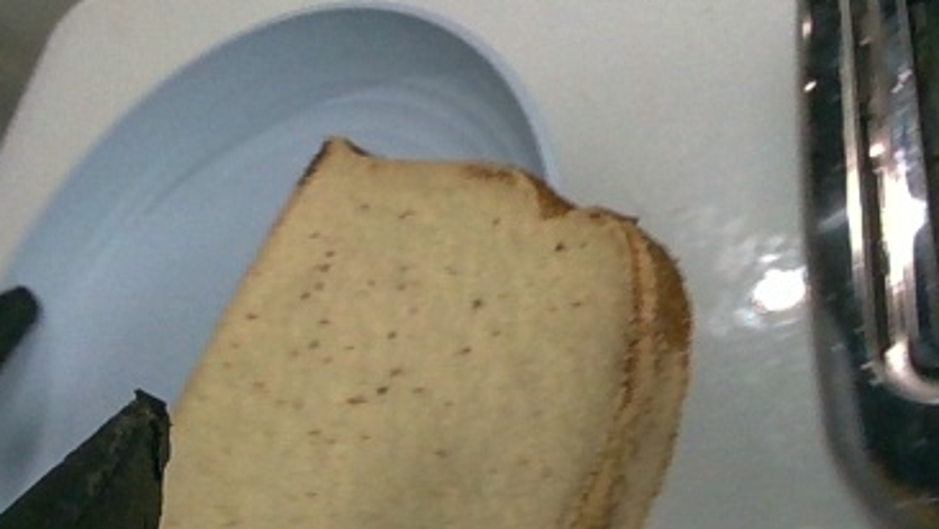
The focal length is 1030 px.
Q1. If the gripper is at the image centre, which way, right or left, must it move in the image to reach the plate near (134, 258)?
A1. left

Q2. Drag the plate near (134, 258) horizontally toward the nearest side edge of the frame. Which of its sides is at the front, left or right?
A2. left

